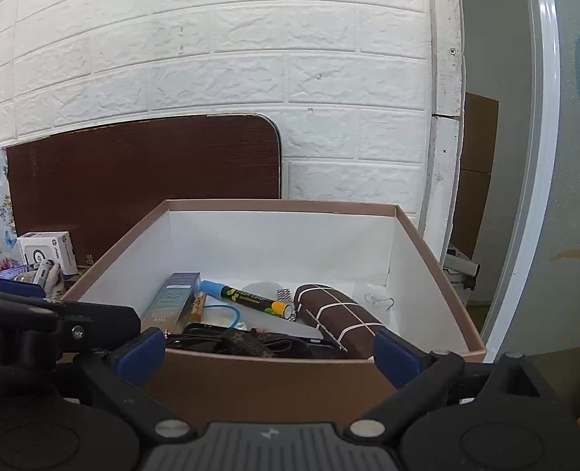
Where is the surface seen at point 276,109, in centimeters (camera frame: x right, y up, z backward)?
(-1.7, 17.4, -43.4)

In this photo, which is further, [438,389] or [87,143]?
[87,143]

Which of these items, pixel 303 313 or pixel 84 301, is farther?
pixel 303 313

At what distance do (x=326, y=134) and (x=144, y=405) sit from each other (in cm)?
43.1

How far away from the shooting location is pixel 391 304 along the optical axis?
15.59 inches

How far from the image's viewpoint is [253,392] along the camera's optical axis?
178mm

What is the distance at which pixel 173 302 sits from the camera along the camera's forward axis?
0.364 meters

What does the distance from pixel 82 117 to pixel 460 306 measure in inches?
22.31

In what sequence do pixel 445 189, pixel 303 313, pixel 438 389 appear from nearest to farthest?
pixel 438 389, pixel 303 313, pixel 445 189

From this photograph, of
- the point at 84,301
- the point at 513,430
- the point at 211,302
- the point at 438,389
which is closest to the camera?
the point at 513,430

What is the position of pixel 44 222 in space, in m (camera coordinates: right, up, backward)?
(-0.429, 0.029, -0.467)

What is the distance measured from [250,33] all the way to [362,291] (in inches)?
15.00

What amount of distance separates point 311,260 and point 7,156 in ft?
1.864

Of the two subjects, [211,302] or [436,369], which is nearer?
[436,369]

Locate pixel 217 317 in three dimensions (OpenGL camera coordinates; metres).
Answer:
(-0.080, -0.091, -0.353)

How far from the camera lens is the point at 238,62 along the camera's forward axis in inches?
16.14

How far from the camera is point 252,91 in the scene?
0.426m

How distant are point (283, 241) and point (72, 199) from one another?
347mm

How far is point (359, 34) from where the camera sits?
0.388m

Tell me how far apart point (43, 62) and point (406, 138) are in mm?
612

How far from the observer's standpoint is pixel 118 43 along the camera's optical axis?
395mm

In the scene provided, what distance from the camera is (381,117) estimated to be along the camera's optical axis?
43.1 centimetres

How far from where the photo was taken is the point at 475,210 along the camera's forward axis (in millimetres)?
1370
